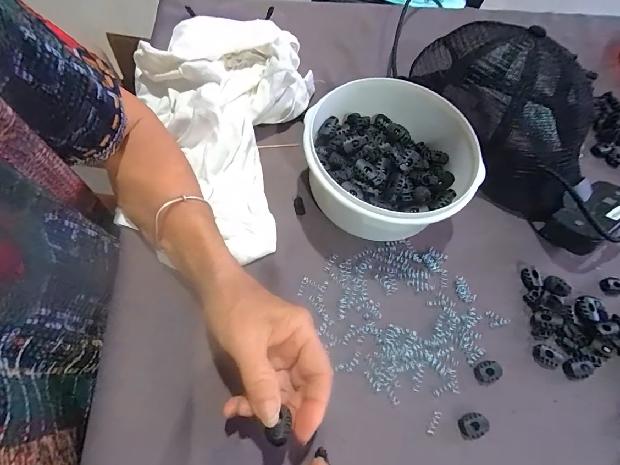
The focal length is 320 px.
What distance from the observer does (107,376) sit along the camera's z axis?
0.258 m

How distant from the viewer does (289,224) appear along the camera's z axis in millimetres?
326

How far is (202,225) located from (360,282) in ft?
0.511

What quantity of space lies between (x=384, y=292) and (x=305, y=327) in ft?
0.357

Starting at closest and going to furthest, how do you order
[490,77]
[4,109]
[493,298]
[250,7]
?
[4,109] → [493,298] → [490,77] → [250,7]

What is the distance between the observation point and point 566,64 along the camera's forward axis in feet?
1.100

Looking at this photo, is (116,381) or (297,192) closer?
(116,381)

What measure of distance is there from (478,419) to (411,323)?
8.9cm

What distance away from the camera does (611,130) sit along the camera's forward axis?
1.324ft

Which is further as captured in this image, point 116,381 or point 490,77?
point 490,77

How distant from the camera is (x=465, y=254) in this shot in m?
0.332

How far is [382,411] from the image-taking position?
262 millimetres

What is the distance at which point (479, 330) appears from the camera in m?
0.297

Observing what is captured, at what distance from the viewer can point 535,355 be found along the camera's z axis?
0.293m

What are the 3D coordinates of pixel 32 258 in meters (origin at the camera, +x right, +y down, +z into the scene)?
(-0.177, 0.017, 0.201)

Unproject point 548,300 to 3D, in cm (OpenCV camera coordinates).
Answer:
(23.2, 6.6, 30.8)

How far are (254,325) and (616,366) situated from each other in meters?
0.337

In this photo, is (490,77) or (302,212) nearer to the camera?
(302,212)

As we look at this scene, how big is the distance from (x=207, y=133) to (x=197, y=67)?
0.239 ft

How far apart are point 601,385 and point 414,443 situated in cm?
18.5

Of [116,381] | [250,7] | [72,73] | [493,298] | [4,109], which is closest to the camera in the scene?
[4,109]

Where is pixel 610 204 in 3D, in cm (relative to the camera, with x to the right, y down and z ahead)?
(31.4, -2.9, 33.1)

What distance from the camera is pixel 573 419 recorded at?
275mm
